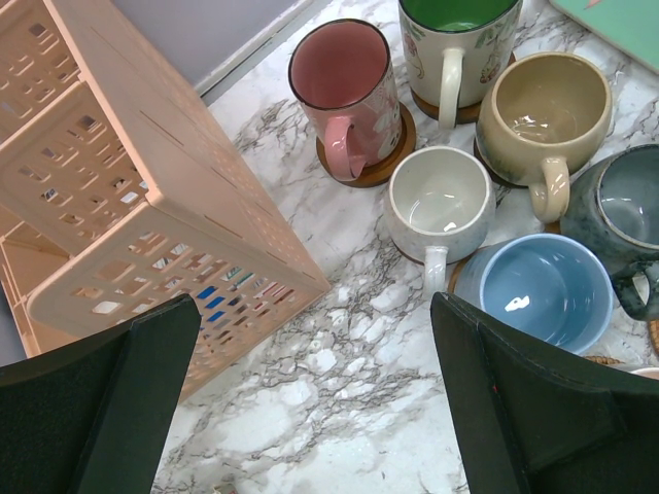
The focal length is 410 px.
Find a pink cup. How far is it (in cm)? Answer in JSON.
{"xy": [342, 81], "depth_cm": 37.4}
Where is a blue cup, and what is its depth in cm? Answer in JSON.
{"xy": [539, 282], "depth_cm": 36.0}
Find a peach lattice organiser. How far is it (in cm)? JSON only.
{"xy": [142, 169], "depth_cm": 16.7}
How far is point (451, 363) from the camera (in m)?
0.128
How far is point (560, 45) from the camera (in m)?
0.417
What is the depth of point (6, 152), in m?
0.196
